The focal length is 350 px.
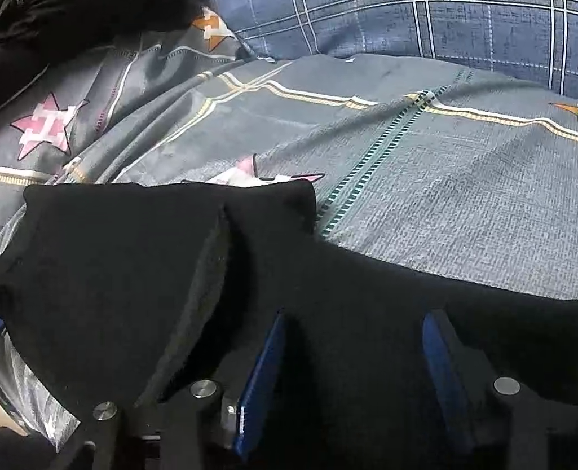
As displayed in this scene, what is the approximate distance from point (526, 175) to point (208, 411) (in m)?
0.201

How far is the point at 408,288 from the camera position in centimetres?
11.8

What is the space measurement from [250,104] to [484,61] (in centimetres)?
26.0

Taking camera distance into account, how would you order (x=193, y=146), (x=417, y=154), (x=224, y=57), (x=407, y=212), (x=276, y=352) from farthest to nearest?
(x=224, y=57) → (x=193, y=146) → (x=417, y=154) → (x=407, y=212) → (x=276, y=352)

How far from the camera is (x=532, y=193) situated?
0.525 ft

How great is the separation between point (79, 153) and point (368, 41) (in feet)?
1.162

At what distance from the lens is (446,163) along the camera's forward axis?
0.192 m

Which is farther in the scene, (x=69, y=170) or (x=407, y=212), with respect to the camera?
(x=69, y=170)

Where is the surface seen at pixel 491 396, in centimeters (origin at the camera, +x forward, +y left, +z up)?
(6.5, -4.6, -3.9)

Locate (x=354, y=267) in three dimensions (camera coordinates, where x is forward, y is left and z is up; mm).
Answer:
(128, -24, -12)

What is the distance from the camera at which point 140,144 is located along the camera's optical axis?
316 mm

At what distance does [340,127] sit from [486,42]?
22.3 centimetres

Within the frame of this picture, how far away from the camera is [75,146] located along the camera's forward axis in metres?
0.315

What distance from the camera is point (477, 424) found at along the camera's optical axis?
0.195 feet

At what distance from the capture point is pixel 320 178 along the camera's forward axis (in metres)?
0.209

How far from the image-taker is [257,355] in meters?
0.091

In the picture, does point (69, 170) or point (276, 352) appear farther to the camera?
point (69, 170)

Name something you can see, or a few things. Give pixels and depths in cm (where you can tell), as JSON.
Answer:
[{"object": "grey star-print bedspread", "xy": [513, 182], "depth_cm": 16.9}, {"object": "pants", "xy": [288, 318]}]
